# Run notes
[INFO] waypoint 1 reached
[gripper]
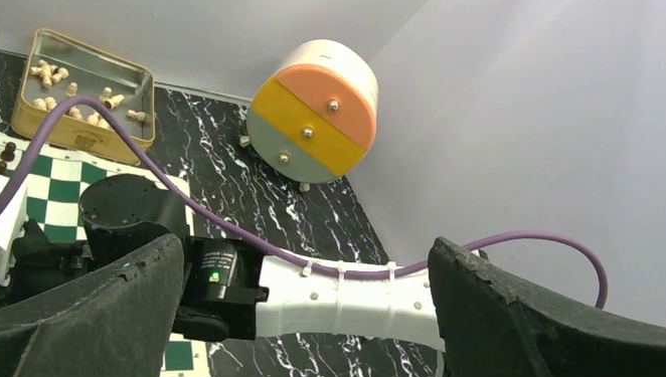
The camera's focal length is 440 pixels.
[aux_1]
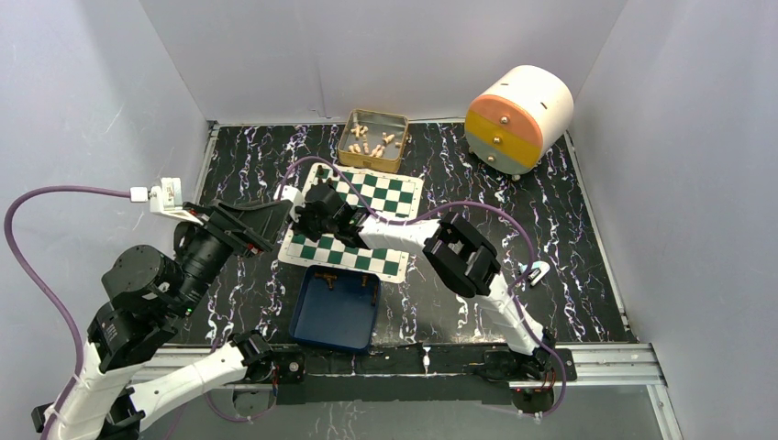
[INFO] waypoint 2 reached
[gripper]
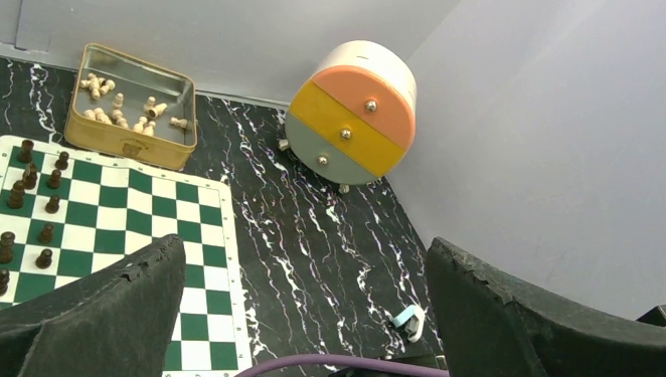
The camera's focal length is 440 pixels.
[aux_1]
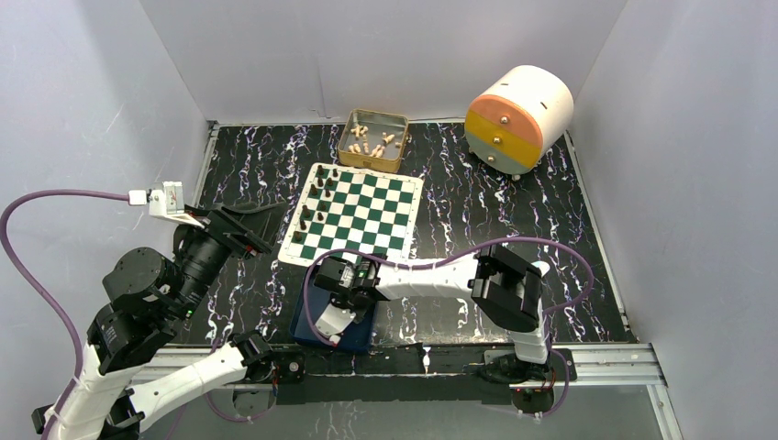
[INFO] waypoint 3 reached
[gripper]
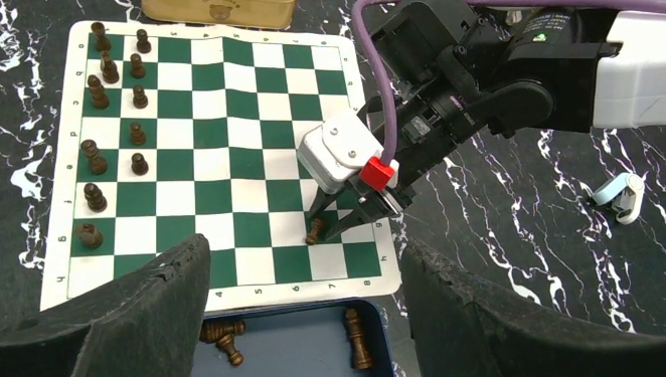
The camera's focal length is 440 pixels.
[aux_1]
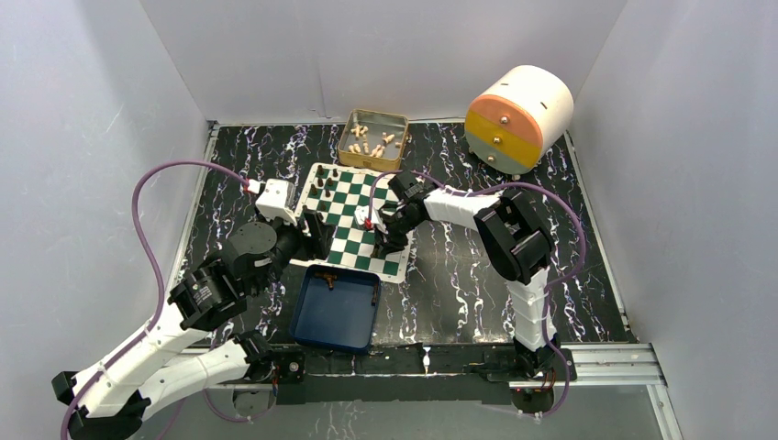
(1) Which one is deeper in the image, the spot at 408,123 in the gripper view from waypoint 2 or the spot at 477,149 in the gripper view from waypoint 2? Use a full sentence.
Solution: As for the spot at 477,149 in the gripper view from waypoint 2 and the spot at 408,123 in the gripper view from waypoint 2, the farther away is the spot at 477,149 in the gripper view from waypoint 2.
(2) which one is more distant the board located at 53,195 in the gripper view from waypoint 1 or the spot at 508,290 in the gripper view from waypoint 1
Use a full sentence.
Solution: Comparing how far the board located at 53,195 in the gripper view from waypoint 1 and the spot at 508,290 in the gripper view from waypoint 1 are from the camera, the farther is the board located at 53,195 in the gripper view from waypoint 1.
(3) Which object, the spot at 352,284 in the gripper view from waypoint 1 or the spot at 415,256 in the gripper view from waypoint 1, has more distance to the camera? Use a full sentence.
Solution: Between the spot at 352,284 in the gripper view from waypoint 1 and the spot at 415,256 in the gripper view from waypoint 1, the object deeper in the scene is the spot at 415,256 in the gripper view from waypoint 1.
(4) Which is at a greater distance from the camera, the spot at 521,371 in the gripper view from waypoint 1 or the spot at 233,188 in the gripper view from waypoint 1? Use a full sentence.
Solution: Measured from the camera, the farther of the spot at 521,371 in the gripper view from waypoint 1 and the spot at 233,188 in the gripper view from waypoint 1 is the spot at 233,188 in the gripper view from waypoint 1.
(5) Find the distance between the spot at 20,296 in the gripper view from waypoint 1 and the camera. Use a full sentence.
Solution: From where the picture was taken, the spot at 20,296 in the gripper view from waypoint 1 is about 12.4 inches away.
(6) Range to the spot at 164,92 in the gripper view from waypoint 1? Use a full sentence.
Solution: Relative to the camera, the spot at 164,92 in the gripper view from waypoint 1 sits at a depth of 32.4 inches.
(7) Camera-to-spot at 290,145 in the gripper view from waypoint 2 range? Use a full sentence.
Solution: The estimated depth of the spot at 290,145 in the gripper view from waypoint 2 from the camera is 33.8 inches.
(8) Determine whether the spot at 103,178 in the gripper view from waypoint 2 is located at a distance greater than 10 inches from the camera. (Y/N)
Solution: Y
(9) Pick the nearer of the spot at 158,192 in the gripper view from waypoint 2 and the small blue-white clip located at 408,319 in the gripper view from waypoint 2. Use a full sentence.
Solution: Measured from the camera, the closer of the spot at 158,192 in the gripper view from waypoint 2 and the small blue-white clip located at 408,319 in the gripper view from waypoint 2 is the spot at 158,192 in the gripper view from waypoint 2.
